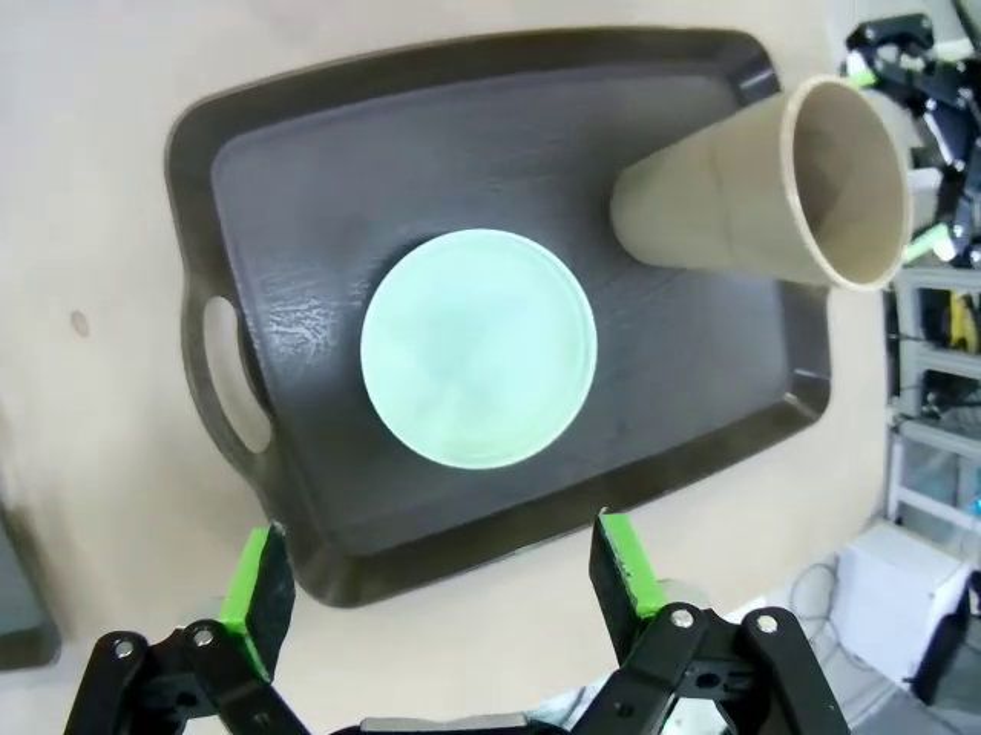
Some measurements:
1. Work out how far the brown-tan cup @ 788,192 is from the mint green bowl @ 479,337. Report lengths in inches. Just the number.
6.0
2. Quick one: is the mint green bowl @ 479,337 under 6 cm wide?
no
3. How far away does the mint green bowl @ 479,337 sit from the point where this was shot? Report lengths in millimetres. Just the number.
264
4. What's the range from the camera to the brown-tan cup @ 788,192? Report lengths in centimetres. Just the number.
16.5
